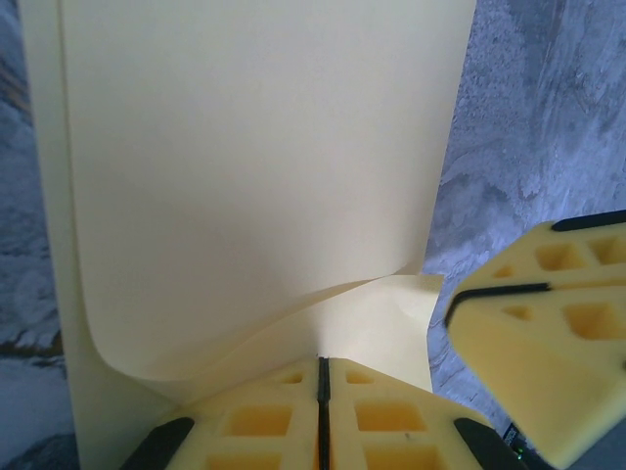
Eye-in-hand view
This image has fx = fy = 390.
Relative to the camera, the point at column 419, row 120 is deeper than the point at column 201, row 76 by 1.7 inches.
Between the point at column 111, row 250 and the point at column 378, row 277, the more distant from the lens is the point at column 378, row 277.
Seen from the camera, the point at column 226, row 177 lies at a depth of 2.4 inches.
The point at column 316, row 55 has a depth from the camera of 2.6 inches.
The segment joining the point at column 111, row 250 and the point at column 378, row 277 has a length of 2.8 inches.
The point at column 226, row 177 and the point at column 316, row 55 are 1.1 inches apart.
